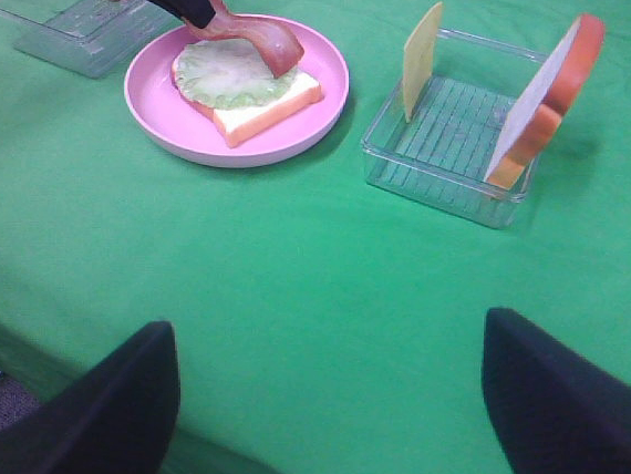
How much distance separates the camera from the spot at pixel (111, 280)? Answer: 0.403 meters
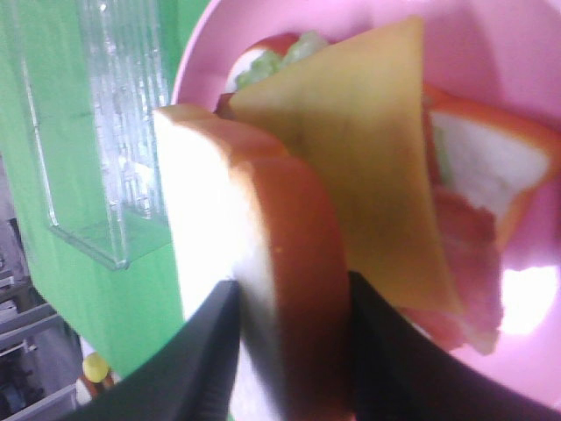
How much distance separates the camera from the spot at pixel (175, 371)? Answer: 0.075 meters
